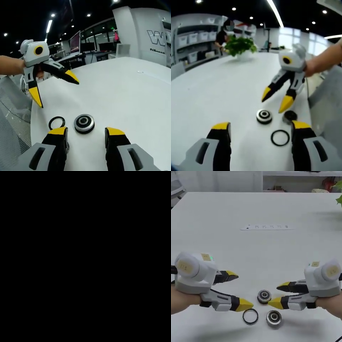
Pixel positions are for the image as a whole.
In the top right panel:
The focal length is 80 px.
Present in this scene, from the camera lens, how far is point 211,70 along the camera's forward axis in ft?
1.914

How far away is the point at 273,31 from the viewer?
154.06 inches

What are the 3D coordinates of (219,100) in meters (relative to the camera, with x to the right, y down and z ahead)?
(-0.137, 0.057, 0.256)

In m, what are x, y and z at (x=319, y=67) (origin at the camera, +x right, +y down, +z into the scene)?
(0.242, -0.071, 0.212)

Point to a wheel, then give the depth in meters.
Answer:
(264, 116), 0.181 meters

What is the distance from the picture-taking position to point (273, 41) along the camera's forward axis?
4.146 m

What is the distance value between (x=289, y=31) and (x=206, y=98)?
528.4cm

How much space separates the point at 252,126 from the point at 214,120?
114mm

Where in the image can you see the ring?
(280, 137)

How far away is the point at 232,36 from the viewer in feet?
2.203

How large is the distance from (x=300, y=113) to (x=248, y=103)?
7.07 inches

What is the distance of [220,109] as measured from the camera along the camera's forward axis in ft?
0.723

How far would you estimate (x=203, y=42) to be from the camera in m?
1.654

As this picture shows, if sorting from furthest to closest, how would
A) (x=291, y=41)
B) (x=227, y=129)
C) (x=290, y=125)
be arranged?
1. (x=291, y=41)
2. (x=290, y=125)
3. (x=227, y=129)

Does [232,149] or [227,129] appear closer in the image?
[227,129]

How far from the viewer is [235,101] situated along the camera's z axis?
257mm

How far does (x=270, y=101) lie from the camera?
26.0cm

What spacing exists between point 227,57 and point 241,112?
1198 mm

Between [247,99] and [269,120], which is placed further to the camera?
[247,99]
